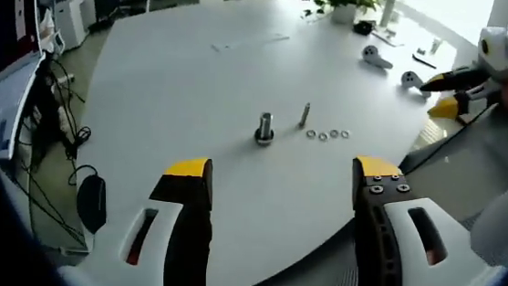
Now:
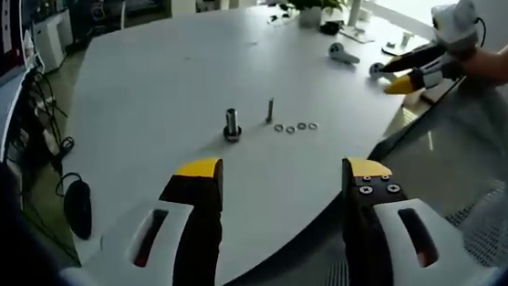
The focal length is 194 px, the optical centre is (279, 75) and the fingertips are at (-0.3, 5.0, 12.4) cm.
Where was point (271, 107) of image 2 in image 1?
[306, 112]
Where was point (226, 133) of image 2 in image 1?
[257, 137]
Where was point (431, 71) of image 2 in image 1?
[477, 97]
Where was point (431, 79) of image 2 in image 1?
[476, 106]
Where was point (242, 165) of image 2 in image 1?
[271, 172]
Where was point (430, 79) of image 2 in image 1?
[475, 106]
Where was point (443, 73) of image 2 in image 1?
[488, 101]
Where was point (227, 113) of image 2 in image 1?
[262, 117]
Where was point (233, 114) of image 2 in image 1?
[269, 119]
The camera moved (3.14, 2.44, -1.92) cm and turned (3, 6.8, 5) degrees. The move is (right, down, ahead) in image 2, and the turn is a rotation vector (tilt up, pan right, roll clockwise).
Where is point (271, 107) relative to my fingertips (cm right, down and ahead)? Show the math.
Match in image 1: (306, 112)
Lens distortion: small
With the camera's turn undone = (306, 112) rotated by (-3, -6.8, -5) degrees = (287, 121)
Shift in x = 287 - 271 = 16 px
Pixels from centre = 287 - 279 = 8 px
Depth = (focal length * move right - pixels from centre * move ahead) / shift = (194 * 3.14 - 8 * (-1.92)) / 16 = (609.16 - (-15.36)) / 16 = 624.52 / 16 = 39.0 cm
Right of the camera = (x - centre x) * depth / focal length = (271 - 279) * 39.0 / 194 = -1.6 cm
Down from the camera = (y - centre y) * depth / focal length = (107 - 75) * 39.0 / 194 = 6.4 cm
Offset = (right, down, depth) - fingertips = (-1.6, 6.4, 39.0) - (-0.3, 5.0, 12.4) = (-1.3, 1.4, 26.6) cm
Is that point where the fingertips would close? no
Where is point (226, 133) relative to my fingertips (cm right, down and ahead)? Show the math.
Match in image 1: (257, 137)
Lens distortion: too large to triangulate
Depth ≈ 33.8 cm
Right of the camera ≈ -9.8 cm
Down from the camera ≈ 10.8 cm
Offset = (right, down, depth) - fingertips = (-9.8, 10.8, 33.8) - (-0.3, 5.0, 12.4) = (-9.5, 5.8, 21.4) cm
Is that point where the fingertips would close? no
